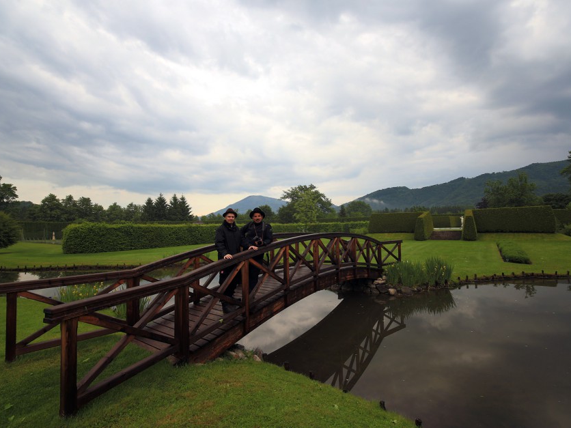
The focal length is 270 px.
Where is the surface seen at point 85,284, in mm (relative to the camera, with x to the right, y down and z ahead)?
(-7177, 2574, 10041)

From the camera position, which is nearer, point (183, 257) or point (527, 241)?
point (183, 257)

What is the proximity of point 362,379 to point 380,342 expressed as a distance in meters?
1.98

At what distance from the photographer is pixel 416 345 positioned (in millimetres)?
6753

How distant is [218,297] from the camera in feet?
16.5

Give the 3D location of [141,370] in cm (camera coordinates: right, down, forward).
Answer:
(-195, 214, 377)

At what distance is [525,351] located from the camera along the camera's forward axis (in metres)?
6.01

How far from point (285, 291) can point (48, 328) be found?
179 inches

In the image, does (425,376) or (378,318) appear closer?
(425,376)

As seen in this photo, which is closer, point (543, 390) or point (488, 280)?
point (543, 390)

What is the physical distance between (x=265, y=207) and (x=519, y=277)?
64.4 meters

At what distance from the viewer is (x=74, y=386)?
3021 millimetres

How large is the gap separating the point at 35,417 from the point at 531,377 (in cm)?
789

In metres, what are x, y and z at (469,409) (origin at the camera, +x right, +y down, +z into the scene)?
(3.08, 3.29, 4.31)

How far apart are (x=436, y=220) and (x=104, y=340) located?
43.3 m

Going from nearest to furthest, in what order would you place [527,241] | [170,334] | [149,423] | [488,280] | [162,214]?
[149,423], [170,334], [488,280], [527,241], [162,214]

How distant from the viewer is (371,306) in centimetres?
1004

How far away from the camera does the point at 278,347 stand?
7.02 m

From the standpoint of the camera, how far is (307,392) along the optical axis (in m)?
4.01

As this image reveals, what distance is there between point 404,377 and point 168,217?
61.4 meters

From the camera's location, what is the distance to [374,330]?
316 inches

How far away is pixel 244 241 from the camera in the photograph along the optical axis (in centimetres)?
636

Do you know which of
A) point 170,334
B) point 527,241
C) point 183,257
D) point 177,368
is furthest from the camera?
point 527,241
